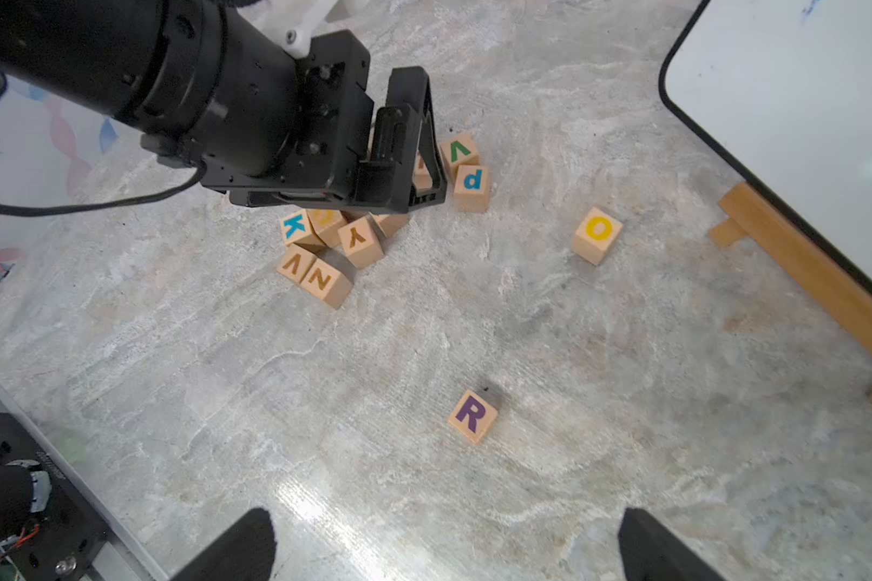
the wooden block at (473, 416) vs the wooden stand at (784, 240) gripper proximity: the wooden block
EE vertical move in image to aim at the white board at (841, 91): up
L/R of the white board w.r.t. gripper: right
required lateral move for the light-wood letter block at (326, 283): left
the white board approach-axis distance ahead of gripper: 19.7 cm
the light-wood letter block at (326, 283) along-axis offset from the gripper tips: 25.1 cm
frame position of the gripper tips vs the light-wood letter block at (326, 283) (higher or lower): lower
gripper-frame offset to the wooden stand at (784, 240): right: 23.0 cm; up: 2.1 cm; forward: 18.9 cm
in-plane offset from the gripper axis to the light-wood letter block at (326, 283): left: 11.9 cm; down: 3.3 cm
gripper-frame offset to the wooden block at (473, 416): right: 1.4 cm; down: 10.0 cm; forward: 15.9 cm
